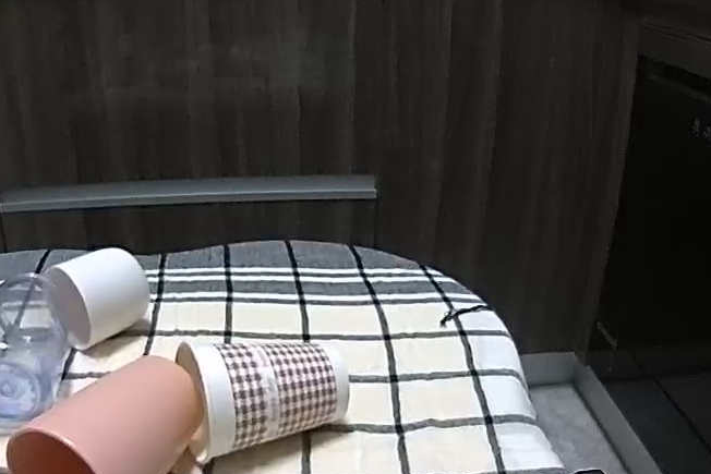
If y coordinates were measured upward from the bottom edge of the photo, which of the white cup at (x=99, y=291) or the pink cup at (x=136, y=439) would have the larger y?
the white cup

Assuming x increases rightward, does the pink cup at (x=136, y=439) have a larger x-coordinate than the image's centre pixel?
no

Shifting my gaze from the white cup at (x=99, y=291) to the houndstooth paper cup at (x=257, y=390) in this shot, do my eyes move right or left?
right

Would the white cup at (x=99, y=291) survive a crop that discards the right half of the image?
yes

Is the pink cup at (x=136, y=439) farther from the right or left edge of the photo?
right

